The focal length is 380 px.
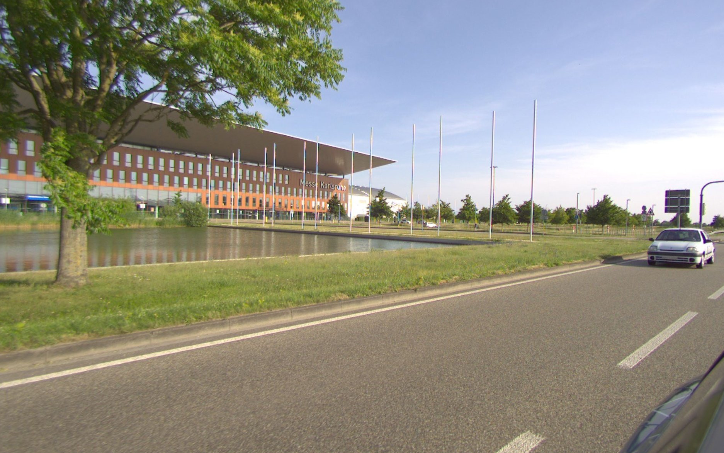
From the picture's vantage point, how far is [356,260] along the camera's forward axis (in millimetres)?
15170

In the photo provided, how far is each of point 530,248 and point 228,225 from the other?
47.3 meters

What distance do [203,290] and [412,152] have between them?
118ft

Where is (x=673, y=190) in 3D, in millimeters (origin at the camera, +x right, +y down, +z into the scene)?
(31035, -3457, 38638)

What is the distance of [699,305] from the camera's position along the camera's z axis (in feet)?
23.5

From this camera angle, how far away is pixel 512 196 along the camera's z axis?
74957 mm

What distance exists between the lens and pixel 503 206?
247ft

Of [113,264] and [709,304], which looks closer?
[709,304]

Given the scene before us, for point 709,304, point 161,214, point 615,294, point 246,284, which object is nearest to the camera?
point 709,304

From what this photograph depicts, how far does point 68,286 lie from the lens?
8.56 m

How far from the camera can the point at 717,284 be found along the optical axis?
31.0 ft

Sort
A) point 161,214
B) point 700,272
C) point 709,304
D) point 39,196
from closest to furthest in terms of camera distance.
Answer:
point 709,304 → point 700,272 → point 161,214 → point 39,196

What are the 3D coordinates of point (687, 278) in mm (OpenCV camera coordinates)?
(8866, 1373, 10587)

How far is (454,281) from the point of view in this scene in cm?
890

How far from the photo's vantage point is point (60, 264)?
8.57 m

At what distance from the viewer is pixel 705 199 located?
3631 cm

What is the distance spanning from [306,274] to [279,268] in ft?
3.29

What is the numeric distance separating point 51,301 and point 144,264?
6.11 m

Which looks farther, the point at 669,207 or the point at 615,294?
the point at 669,207

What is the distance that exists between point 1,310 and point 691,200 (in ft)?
162

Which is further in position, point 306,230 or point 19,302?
point 306,230

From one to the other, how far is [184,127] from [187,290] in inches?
237

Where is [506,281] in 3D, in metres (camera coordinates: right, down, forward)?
(3.65, 1.35, 9.76)
